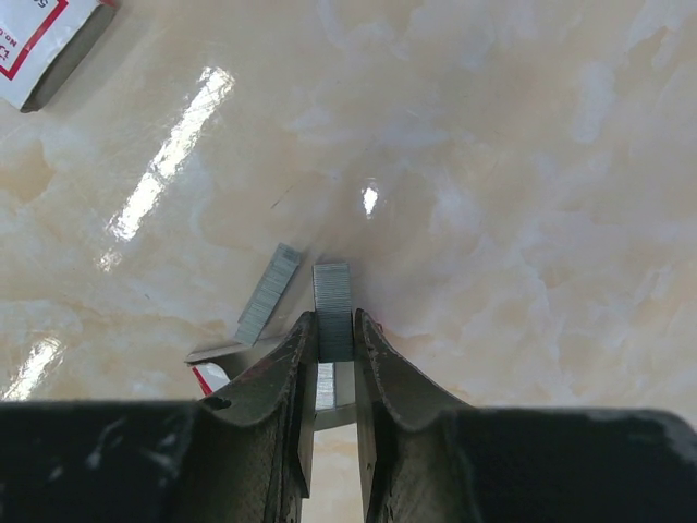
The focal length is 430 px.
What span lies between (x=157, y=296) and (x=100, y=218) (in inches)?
1.28

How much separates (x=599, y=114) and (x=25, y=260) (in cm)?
20.2

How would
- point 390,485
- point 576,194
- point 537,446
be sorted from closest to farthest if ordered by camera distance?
point 537,446 → point 390,485 → point 576,194

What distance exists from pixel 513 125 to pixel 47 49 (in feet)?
0.46

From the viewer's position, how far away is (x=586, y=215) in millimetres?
157

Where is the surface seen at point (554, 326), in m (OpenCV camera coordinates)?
(0.084, 0.025, 0.173)

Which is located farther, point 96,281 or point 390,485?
point 96,281

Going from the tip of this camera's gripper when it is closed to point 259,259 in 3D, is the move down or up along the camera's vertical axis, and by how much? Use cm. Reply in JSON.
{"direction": "up", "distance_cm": 2.2}

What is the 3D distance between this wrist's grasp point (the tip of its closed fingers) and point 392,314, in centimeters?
2.5

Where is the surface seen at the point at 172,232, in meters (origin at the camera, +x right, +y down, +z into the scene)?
(-0.060, -0.011, 0.145)

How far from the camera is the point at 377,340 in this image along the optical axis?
0.12m

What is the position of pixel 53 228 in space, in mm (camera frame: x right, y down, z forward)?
(-98, -12, 140)

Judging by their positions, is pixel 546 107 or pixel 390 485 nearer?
pixel 390 485

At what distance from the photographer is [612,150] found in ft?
0.49

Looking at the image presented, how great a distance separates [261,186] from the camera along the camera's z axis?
14.2 cm

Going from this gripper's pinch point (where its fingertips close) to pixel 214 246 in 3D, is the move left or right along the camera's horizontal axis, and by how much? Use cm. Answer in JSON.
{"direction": "left", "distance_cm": 4.3}

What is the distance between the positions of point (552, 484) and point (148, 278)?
0.481 feet

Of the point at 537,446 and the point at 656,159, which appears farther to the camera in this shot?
the point at 656,159

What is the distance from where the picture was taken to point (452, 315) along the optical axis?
0.17 meters

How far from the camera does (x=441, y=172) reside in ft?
0.48

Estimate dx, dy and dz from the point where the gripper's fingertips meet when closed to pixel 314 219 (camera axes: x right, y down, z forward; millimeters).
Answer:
(-8, -36, -1)

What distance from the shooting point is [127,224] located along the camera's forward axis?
14.2 cm

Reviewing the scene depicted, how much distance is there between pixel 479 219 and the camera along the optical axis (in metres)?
0.15

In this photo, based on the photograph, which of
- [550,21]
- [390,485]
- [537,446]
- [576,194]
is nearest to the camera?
[537,446]

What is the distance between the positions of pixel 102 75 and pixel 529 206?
0.15 m

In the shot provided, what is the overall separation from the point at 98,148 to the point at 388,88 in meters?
0.09

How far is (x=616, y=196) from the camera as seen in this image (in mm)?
156
